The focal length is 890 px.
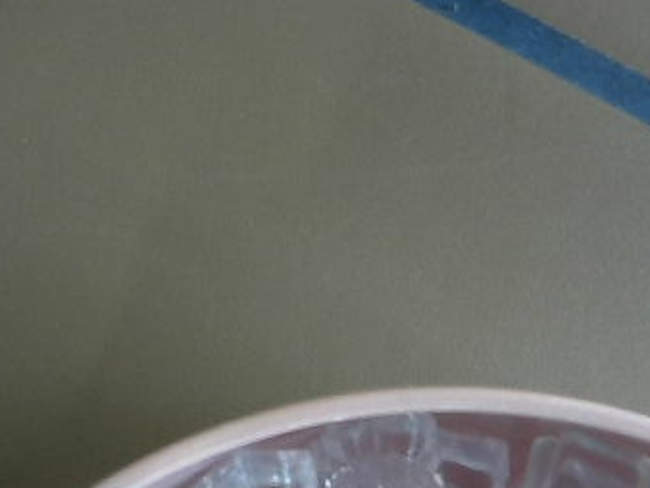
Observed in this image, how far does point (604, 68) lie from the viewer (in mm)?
229

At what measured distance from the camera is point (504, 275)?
0.230 meters

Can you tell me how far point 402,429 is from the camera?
17.7 centimetres

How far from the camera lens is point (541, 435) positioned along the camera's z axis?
0.166 m

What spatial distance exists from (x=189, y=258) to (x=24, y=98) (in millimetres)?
60

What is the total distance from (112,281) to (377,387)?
7.5 centimetres

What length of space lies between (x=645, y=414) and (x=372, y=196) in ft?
0.297

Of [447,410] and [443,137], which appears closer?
[447,410]

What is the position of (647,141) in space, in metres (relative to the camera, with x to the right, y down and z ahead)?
(0.082, -0.026, 0.228)

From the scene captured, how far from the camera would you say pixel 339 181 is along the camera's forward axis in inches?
9.11

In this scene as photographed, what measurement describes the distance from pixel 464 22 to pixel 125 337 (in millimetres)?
120

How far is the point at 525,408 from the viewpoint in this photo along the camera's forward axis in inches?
5.18

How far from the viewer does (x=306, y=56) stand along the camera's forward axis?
231 millimetres

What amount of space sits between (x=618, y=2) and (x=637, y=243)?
6.1 cm

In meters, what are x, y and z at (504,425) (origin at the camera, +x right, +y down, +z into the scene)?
(0.035, 0.035, 0.170)

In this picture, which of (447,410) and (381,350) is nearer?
(447,410)

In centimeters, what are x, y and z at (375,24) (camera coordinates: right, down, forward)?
(1.3, -5.6, 23.1)

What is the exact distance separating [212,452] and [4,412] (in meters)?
0.124

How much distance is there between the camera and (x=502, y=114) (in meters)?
0.230

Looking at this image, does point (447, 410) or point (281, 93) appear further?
point (281, 93)

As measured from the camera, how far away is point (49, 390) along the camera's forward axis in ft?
0.769
